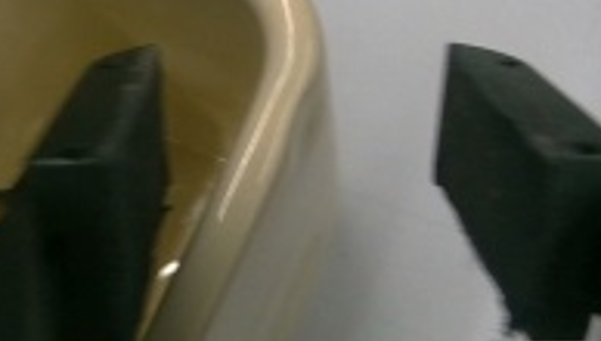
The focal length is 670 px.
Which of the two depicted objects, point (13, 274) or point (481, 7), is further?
point (481, 7)

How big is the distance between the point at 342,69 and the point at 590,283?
13.2 cm

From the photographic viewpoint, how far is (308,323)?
0.618ft

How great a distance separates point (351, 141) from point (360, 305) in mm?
48

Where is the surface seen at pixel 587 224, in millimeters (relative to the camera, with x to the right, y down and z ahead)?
(34, 6, 83)

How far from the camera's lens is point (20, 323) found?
6.1cm

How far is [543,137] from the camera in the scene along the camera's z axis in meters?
0.08

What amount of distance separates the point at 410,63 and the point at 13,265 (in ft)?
0.52

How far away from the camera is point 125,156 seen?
8.4cm

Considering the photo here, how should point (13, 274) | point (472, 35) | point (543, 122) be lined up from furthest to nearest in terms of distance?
point (472, 35), point (543, 122), point (13, 274)

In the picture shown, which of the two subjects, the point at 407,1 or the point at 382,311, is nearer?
the point at 382,311

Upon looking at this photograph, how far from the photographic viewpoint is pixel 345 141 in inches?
7.96

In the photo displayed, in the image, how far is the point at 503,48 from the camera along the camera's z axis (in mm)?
206

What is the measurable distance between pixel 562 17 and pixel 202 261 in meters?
0.16

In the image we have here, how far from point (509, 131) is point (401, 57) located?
12.3 centimetres

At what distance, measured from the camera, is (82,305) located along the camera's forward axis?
8.4 cm

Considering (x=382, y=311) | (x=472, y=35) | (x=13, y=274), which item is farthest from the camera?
(x=472, y=35)

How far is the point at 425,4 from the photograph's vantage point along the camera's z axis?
21.3 cm

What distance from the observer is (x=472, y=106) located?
0.329 ft

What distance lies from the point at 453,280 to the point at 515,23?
8.2cm

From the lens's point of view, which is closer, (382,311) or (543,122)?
(543,122)

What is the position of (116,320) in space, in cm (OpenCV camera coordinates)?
(-2.4, 1.9, 8.5)

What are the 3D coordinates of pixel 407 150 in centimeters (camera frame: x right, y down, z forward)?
(3.1, -0.6, 20.0)
